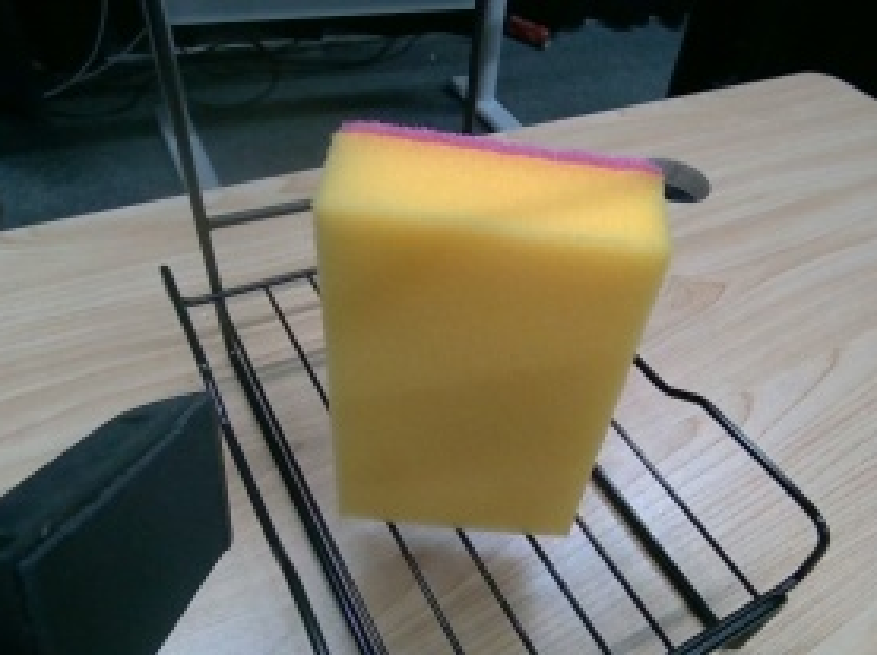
gripper opening for the sponge at [495, 242] = 6.6 cm
the sponge at [495, 242] distance from lens = 13.0 cm
